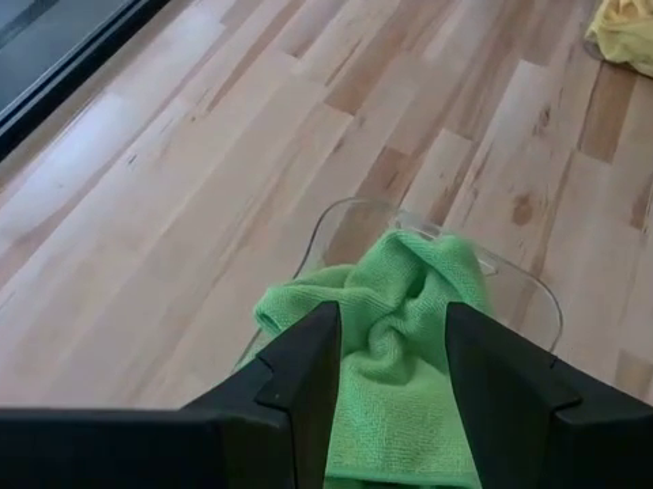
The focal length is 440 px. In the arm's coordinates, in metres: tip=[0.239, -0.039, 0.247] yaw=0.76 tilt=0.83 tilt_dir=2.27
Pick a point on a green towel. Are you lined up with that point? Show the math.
Green towel: pixel (399, 442)
Where the gripper would land, going straight down: (361, 409)
Gap right in the picture ≈ 0.020 m
Gap up in the picture ≈ -0.017 m
Picture right, in the arm's axes = (cos(yaw), sin(yaw)) = (cos(0.76), sin(0.76)) = (0.725, 0.689)
Picture up, in the arm's axes = (-sin(yaw), cos(yaw)) = (-0.689, 0.725)
Move = gap right × picture right + gap up × picture up = 0.020 × (0.725, 0.689) + (-0.017) × (-0.689, 0.725) = (0.026, 0.001) m
Goal = tip + move = (0.239, -0.039) + (0.026, 0.001) = (0.265, -0.038) m
Length of the move = √(0.026² + 0.001²) = 0.026 m
Lined up (within 0.02 m)? 0.026 ≥ 0.02, so no
